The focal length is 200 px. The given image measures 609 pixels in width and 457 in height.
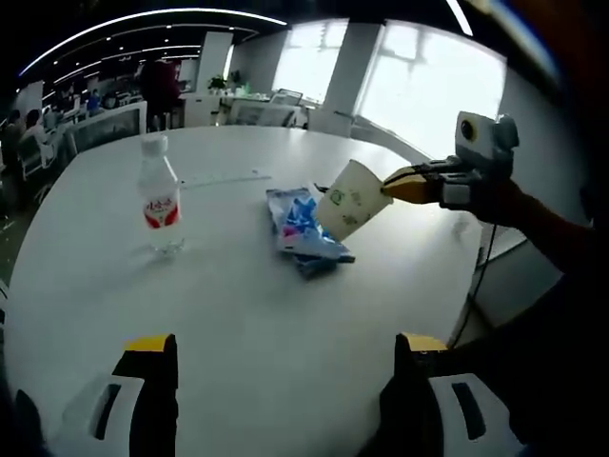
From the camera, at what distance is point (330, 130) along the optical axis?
1469 mm

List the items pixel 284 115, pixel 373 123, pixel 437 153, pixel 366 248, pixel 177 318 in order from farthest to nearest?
pixel 373 123 > pixel 437 153 > pixel 284 115 > pixel 366 248 > pixel 177 318

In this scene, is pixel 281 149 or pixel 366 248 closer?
pixel 366 248

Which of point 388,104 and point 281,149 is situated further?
point 388,104

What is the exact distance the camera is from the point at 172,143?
579 millimetres

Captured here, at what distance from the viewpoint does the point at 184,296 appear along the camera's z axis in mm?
242

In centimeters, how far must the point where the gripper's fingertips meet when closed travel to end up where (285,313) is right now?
14.4

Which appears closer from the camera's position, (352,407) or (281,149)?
(352,407)

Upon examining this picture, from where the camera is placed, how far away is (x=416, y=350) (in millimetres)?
74

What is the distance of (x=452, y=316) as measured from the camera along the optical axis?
0.30 m

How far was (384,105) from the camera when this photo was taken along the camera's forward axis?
2132 mm

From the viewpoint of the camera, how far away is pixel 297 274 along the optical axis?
0.31 m

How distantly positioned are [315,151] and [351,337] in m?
0.65

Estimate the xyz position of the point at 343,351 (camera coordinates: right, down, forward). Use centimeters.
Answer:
(6.1, 14.5, 23.4)

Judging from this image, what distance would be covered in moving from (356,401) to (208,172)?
0.55m

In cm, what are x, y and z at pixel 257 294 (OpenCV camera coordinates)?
(-5.4, 7.4, 27.2)

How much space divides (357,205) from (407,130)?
2662 millimetres

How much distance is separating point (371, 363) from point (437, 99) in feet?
8.88

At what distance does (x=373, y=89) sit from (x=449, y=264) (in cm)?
296.0

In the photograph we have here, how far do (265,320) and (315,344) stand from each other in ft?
0.24

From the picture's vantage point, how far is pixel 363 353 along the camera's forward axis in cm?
23.5

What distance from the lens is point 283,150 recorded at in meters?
0.65

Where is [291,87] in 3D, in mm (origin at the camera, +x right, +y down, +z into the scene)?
(-97, -3189, 3292)

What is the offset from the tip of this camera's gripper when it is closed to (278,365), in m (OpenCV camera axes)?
(-0.019, 0.097, 0.085)

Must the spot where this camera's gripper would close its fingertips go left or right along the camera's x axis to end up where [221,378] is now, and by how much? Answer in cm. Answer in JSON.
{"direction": "left", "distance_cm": 8.4}

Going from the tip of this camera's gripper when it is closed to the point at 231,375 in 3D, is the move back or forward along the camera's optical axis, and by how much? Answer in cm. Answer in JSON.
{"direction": "forward", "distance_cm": 6.3}

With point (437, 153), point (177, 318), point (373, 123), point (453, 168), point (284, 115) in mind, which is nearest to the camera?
point (453, 168)
